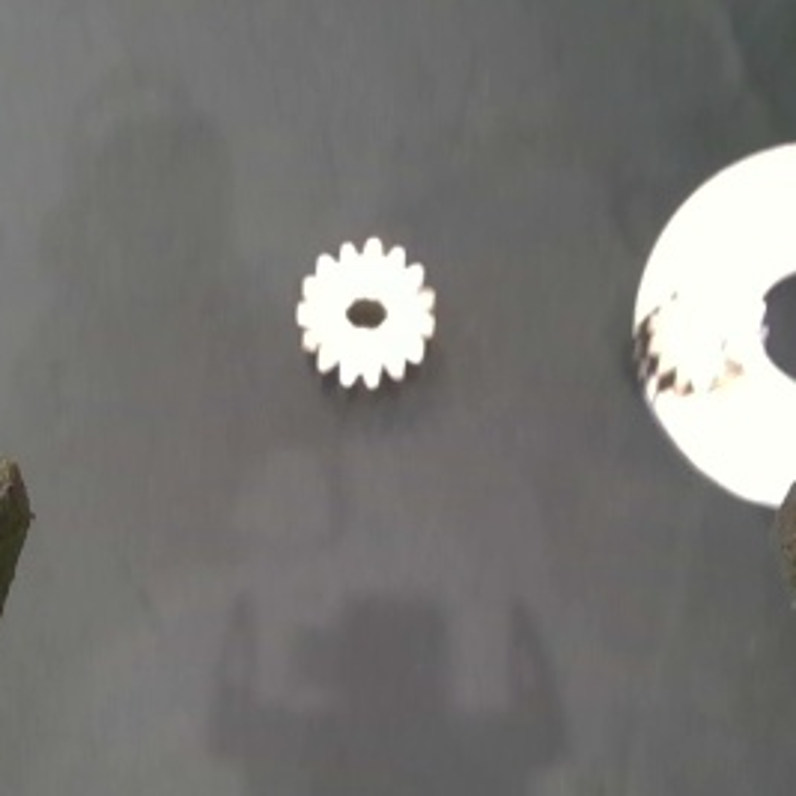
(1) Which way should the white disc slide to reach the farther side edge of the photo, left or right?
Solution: Left.
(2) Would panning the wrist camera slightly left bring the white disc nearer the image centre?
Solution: No.
